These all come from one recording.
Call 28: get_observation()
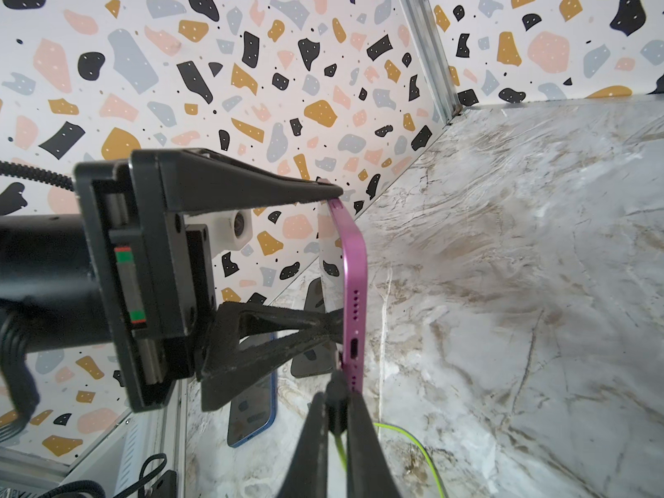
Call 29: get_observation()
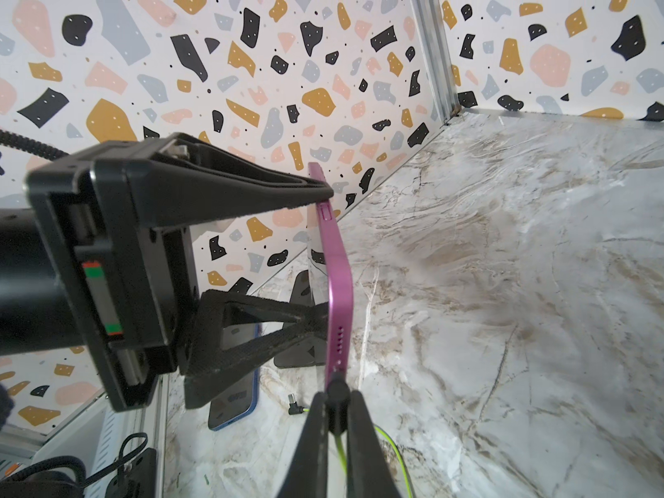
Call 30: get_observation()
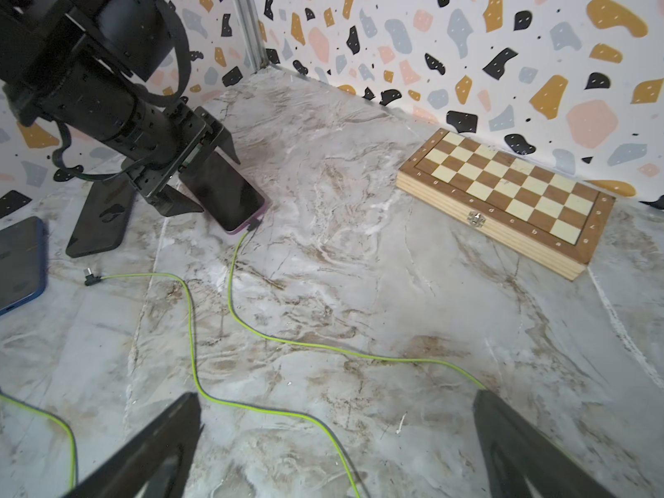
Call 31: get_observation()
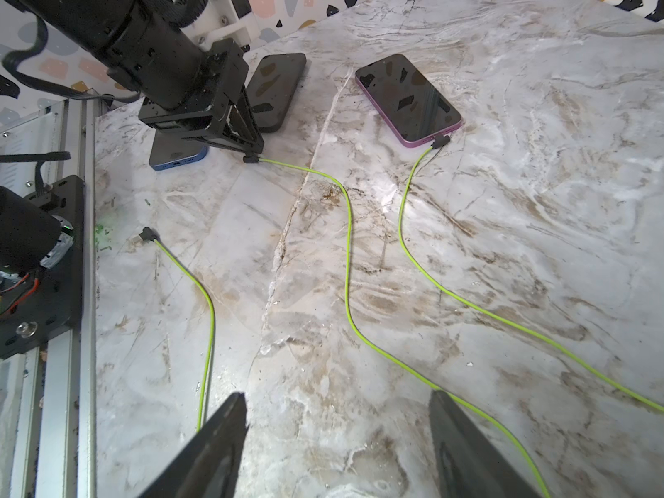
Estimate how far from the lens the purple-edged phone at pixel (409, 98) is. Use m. 0.324 m
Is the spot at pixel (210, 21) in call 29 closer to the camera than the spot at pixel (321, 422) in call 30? no
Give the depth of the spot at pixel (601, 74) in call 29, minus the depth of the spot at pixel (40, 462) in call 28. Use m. -0.142 m
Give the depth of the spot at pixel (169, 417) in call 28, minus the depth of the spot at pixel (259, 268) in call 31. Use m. 0.197 m
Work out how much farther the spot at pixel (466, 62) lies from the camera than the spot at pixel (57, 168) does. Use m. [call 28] 0.117 m
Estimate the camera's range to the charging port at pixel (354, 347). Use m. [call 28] 0.097 m
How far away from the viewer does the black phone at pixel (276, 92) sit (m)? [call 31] 0.372 m
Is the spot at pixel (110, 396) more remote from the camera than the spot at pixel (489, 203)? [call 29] no
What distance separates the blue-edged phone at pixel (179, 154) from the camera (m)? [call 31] 0.343 m
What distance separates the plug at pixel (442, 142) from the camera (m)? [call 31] 0.289 m
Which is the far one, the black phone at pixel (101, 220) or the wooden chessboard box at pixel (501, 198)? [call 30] the black phone
